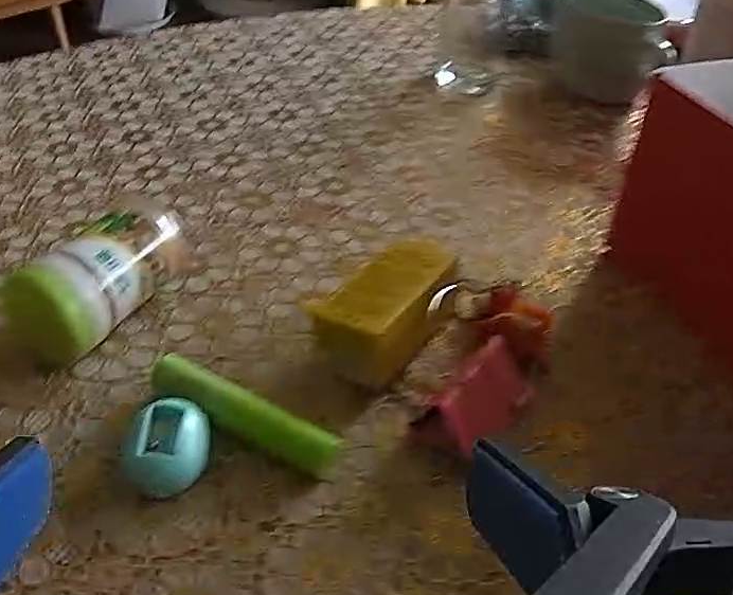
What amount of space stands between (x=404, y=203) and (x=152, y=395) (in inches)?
7.54

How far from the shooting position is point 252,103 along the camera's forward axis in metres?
0.52

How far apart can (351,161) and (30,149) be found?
19.8 cm

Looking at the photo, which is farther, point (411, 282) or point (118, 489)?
point (411, 282)

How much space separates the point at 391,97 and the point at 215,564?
374 mm

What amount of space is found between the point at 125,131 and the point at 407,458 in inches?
11.55

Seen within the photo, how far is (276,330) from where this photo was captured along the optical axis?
0.35 meters

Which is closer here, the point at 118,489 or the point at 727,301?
the point at 118,489

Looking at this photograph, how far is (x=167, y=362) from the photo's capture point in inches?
12.15

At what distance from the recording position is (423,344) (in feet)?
1.14

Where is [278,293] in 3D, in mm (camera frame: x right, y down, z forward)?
(-42, -2, 374)

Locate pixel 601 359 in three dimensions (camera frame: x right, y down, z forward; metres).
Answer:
(0.111, 0.029, 0.362)

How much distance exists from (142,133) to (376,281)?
0.725ft

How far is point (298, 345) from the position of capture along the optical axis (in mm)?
349

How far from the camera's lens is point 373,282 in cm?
33.9

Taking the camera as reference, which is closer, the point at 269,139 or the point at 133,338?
the point at 133,338

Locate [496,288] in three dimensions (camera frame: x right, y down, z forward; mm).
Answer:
(61, -4, 371)

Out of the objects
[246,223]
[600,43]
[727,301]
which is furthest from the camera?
[600,43]

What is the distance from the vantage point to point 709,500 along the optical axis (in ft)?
0.99

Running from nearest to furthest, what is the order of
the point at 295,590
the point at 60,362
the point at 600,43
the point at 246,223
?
the point at 295,590 < the point at 60,362 < the point at 246,223 < the point at 600,43

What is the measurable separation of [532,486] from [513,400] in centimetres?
20.9

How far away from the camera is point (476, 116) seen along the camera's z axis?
537mm

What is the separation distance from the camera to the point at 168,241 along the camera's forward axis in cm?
34.2
